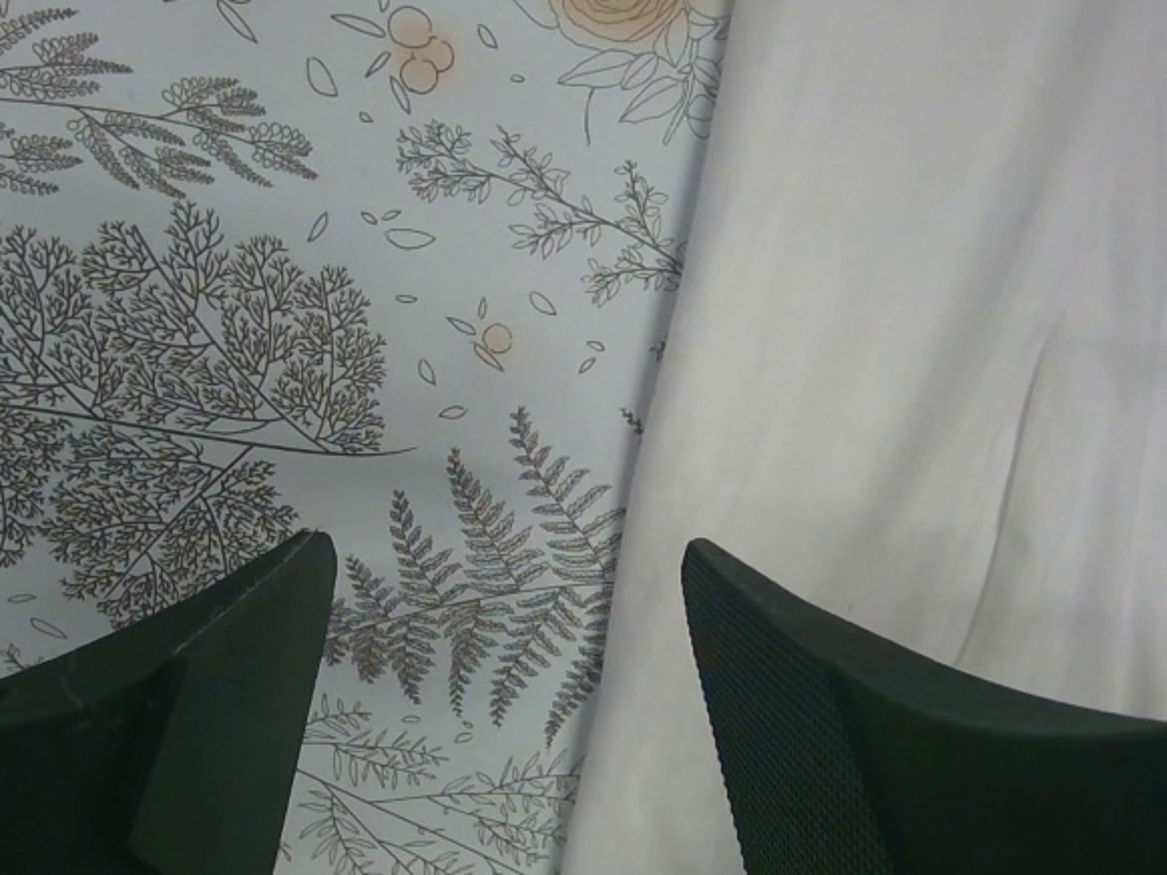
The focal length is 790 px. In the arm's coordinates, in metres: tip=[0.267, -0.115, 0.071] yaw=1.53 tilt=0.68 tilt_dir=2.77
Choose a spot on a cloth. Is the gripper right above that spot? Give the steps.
Cloth: pixel (910, 418)
Where the gripper would land: (447, 480)
Offset right in the picture ≈ 0.137 m
Offset up in the picture ≈ 0.012 m
Picture right, in the arm's axes = (cos(yaw), sin(yaw)) = (cos(1.53), sin(1.53)) = (0.041, 0.999)
Picture up, in the arm's axes = (-sin(yaw), cos(yaw)) = (-0.999, 0.041)
Move = offset right × picture right + offset up × picture up = 0.137 × (0.041, 0.999) + 0.012 × (-0.999, 0.041) = (-0.006, 0.137) m
Target = tip + move = (0.267, -0.115) + (-0.006, 0.137) = (0.261, 0.022) m
Distance to move = √((-0.006)² + 0.137²) = 0.137 m
Lined up (within 0.02 m)? 0.137 ≥ 0.02, so no
